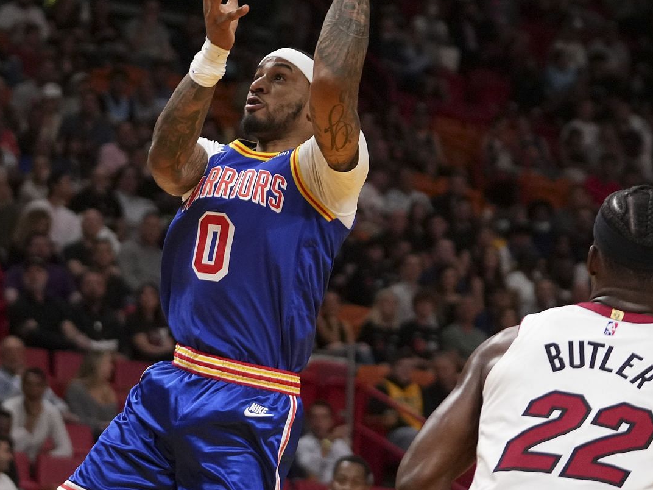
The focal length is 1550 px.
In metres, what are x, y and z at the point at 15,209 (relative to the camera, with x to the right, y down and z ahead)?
(-2.68, -0.31, 13.22)

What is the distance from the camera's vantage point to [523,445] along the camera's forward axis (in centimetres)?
357

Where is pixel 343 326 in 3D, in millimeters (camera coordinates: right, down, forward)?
(144, 703, 13430)

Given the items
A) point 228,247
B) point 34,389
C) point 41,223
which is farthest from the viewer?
point 41,223

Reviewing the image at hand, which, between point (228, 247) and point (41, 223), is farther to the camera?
point (41, 223)

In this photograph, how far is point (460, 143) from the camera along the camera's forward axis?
19.8m

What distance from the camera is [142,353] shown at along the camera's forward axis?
40.3 ft

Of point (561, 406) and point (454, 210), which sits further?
point (454, 210)

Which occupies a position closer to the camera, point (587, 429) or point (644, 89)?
point (587, 429)

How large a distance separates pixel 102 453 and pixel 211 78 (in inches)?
52.5

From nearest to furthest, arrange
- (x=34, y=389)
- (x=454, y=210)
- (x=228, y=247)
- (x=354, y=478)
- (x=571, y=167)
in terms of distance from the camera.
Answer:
1. (x=228, y=247)
2. (x=354, y=478)
3. (x=34, y=389)
4. (x=454, y=210)
5. (x=571, y=167)

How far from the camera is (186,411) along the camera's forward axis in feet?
16.5

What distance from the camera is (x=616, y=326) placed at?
3.69 m

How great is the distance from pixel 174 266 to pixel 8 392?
6.26m

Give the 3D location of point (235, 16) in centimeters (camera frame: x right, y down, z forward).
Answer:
(-31, -78, 527)

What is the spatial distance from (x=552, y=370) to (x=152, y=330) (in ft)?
29.5

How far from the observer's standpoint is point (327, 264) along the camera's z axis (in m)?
5.34

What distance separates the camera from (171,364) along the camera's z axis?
205 inches

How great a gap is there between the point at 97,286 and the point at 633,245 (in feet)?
29.5

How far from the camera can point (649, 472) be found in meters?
3.56

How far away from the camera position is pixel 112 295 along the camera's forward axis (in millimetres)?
12624

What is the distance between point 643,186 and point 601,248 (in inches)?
7.2

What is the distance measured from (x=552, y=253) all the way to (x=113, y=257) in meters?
5.24
